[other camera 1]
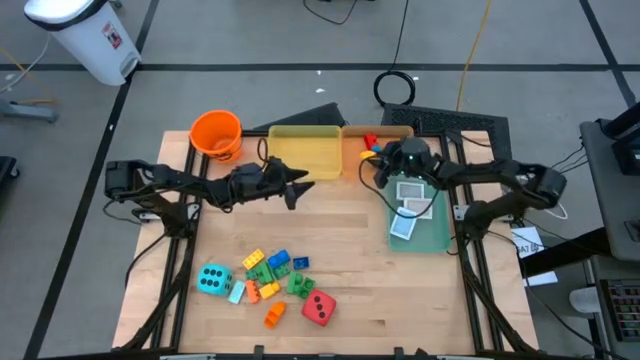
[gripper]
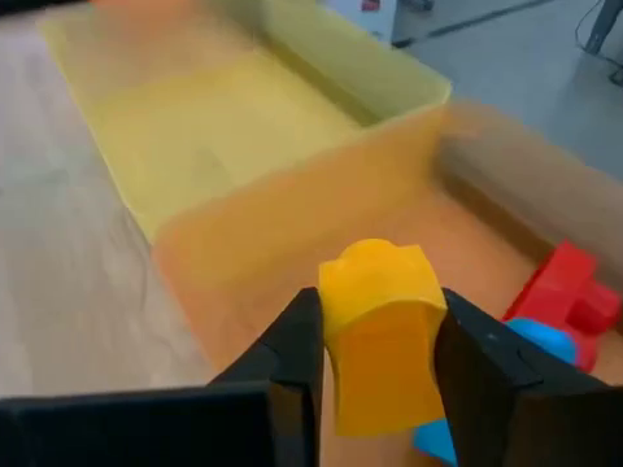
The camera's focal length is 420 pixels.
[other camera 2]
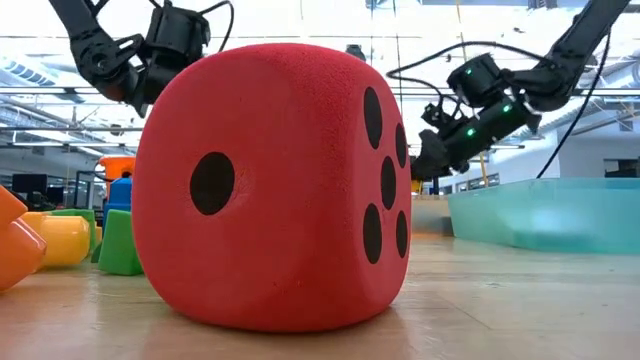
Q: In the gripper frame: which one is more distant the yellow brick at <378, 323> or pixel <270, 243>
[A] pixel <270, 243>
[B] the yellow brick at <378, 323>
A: [A] pixel <270, 243>
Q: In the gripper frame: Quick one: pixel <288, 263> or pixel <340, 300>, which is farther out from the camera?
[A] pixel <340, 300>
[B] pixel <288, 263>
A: [B] pixel <288, 263>
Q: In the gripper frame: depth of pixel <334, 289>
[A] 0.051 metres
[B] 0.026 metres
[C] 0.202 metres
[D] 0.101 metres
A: [D] 0.101 metres
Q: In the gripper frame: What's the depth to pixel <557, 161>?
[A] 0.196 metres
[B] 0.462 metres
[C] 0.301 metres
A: [A] 0.196 metres
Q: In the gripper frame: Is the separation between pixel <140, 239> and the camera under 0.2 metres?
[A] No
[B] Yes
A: [A] No
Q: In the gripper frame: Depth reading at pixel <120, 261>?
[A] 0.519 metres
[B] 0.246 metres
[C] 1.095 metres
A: [B] 0.246 metres
